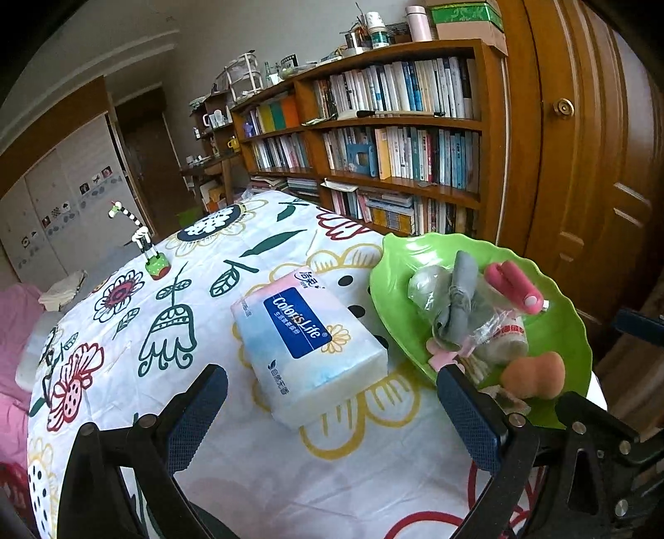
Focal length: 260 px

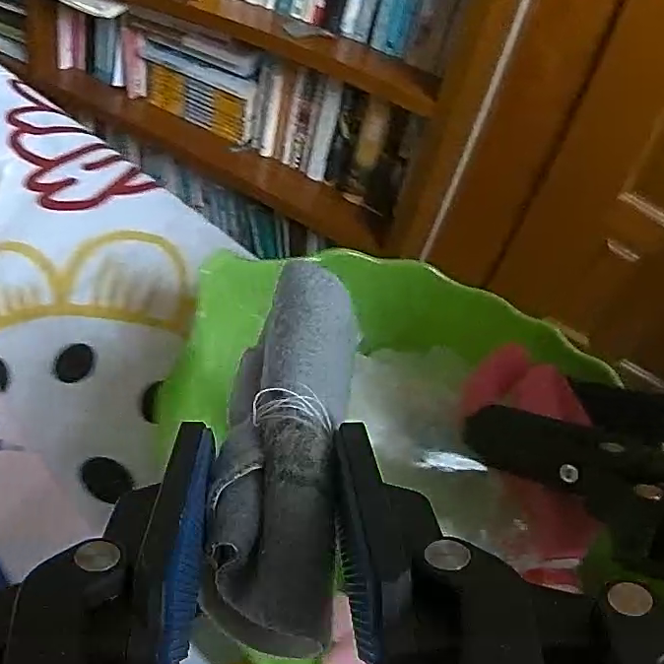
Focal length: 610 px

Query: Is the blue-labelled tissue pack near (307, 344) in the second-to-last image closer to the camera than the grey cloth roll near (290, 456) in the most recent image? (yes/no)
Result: No
